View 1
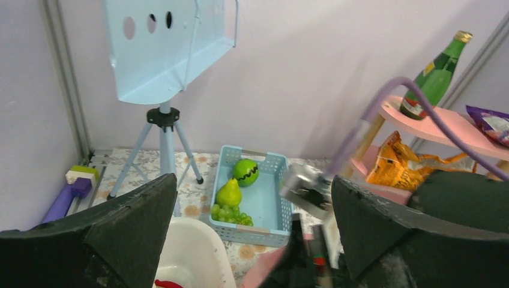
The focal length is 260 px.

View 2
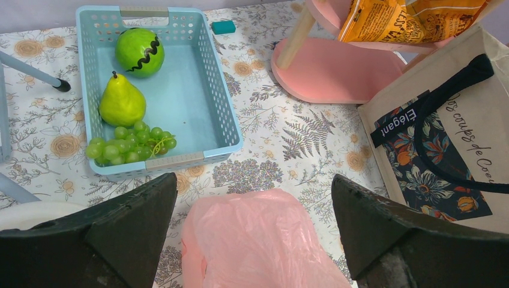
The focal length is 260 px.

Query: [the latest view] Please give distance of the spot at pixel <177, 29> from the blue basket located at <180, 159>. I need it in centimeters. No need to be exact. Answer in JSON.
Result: {"estimate_cm": 29}
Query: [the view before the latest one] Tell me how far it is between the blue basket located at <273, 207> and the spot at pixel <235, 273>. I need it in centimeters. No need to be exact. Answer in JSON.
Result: {"estimate_cm": 23}
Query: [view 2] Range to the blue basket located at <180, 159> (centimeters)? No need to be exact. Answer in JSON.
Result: {"estimate_cm": 36}
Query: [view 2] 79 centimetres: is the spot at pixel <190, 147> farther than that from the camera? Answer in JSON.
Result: {"estimate": false}
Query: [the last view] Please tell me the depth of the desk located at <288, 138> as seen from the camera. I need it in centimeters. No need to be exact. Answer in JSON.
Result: {"estimate_cm": 53}
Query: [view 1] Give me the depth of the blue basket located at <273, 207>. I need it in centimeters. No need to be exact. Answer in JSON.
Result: {"estimate_cm": 76}
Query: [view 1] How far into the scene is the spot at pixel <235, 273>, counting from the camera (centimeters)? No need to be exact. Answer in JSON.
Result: {"estimate_cm": 59}
